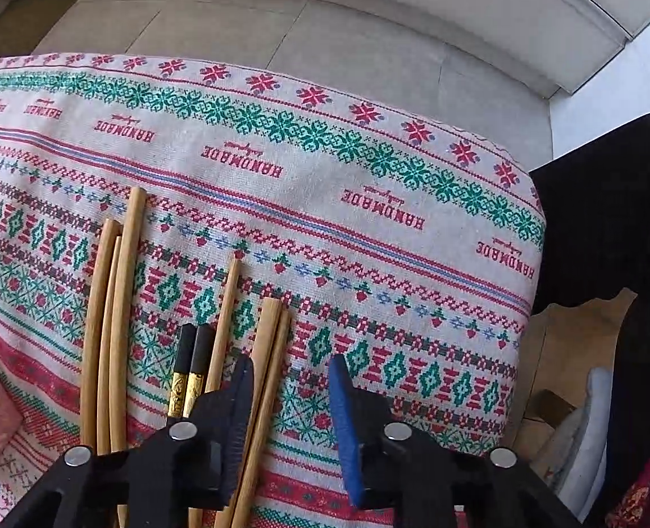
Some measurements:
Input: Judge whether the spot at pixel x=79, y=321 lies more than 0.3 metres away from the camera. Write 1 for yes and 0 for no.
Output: 0
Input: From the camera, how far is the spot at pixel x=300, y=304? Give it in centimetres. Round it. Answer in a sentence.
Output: Relative to the camera, the spot at pixel x=300, y=304 sits at a depth of 14 centimetres.
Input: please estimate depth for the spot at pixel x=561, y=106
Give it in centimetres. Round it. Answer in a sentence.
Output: The camera is separated from the spot at pixel x=561, y=106 by 56 centimetres.
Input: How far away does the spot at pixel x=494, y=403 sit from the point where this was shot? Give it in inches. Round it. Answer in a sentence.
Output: Seen from the camera, the spot at pixel x=494, y=403 lies at a depth of 5 inches.
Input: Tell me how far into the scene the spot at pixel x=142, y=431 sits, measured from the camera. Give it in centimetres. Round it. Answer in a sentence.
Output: In this image, the depth of the spot at pixel x=142, y=431 is roughly 12 centimetres.
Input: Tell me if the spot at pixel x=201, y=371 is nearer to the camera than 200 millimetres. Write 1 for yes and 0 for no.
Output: 1
